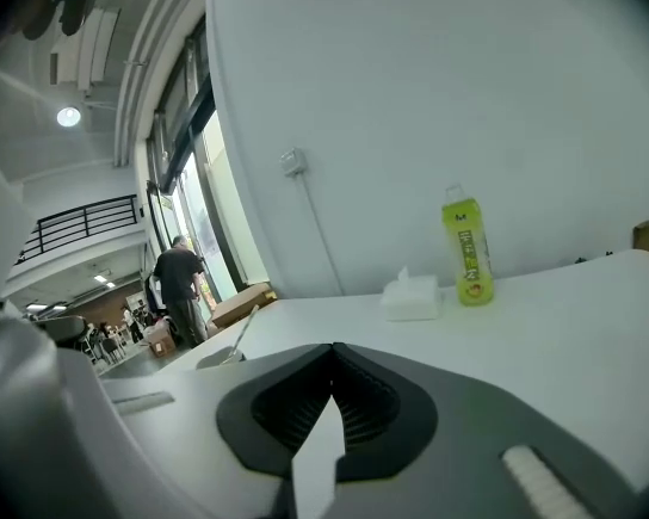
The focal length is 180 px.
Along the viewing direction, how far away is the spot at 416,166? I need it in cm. About 42.7 cm.
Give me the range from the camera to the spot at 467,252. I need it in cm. The spot at 467,252 sits about 23.8 cm away.
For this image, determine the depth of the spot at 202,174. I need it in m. Around 1.509 m.
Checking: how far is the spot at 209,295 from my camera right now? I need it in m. It's about 2.260 m away.
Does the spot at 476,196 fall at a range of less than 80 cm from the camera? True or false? true
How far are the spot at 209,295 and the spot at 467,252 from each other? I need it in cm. It comes to 276.1 cm.
